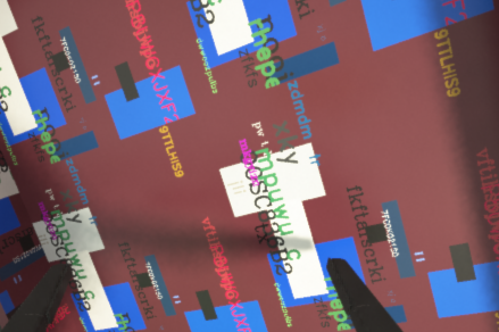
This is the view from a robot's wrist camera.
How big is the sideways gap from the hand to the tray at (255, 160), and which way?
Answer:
0.7 in to the right.
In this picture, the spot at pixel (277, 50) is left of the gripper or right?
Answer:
Right.
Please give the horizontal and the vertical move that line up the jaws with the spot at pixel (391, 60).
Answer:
2.2 in to the right / 2.2 in up.
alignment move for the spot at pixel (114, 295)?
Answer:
1.4 in to the left / 1.4 in down.
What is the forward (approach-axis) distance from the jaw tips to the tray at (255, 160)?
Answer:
~0.9 in.
